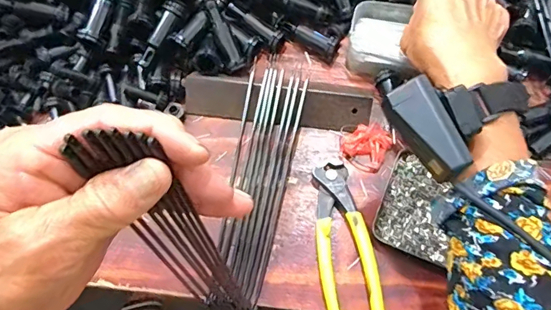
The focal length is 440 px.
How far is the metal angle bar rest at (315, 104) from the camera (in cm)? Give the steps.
Opposite edges: (186, 92), (371, 111)
True size: about 17.7 cm
Size in pixels = sqrt((371 - 186)^2 + (111 - 92)^2) = 186 px
Depth = focal length * true size / size in pixels = 440 * 17.7 / 186 = 41.9 cm
